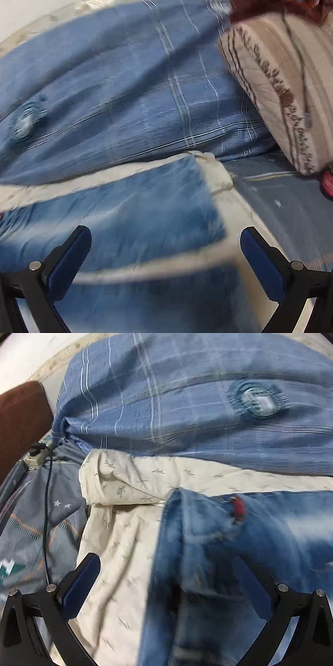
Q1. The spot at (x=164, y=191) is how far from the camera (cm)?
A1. Its depth is about 28.6 centimetres.

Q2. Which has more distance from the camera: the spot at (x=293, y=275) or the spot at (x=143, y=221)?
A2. It would be the spot at (x=143, y=221).

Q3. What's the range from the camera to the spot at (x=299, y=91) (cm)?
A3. 21.2 centimetres from the camera.

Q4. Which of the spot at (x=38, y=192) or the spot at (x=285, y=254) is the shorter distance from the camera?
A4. The closer one is the spot at (x=285, y=254).

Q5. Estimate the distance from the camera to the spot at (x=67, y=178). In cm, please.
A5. Somewhere near 38.8 centimetres.

